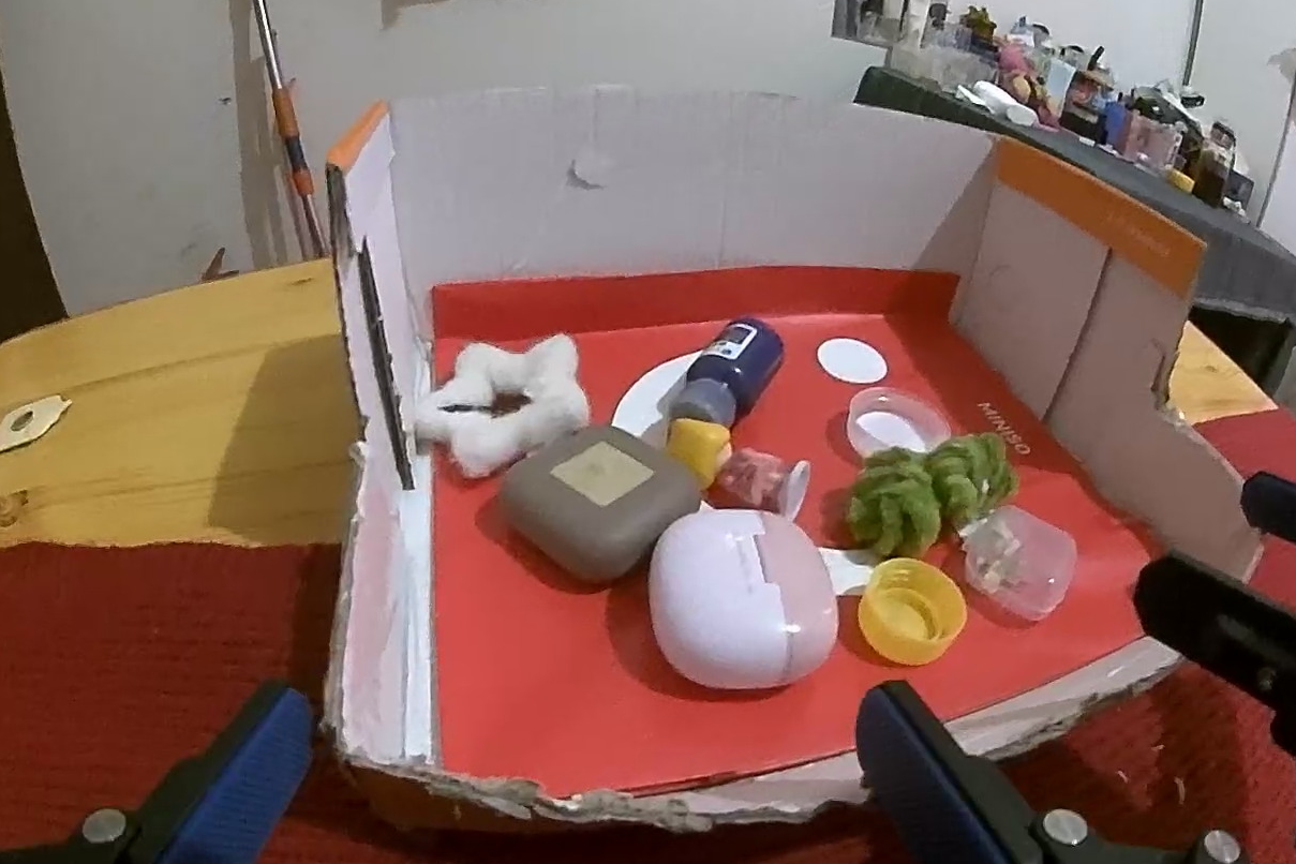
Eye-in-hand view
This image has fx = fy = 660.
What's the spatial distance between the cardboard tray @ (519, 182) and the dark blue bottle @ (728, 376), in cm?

11.0cm

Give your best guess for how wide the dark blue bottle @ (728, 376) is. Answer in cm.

2.6cm

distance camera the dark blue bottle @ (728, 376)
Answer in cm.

22.0cm

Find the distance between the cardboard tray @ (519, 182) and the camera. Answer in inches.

9.1in

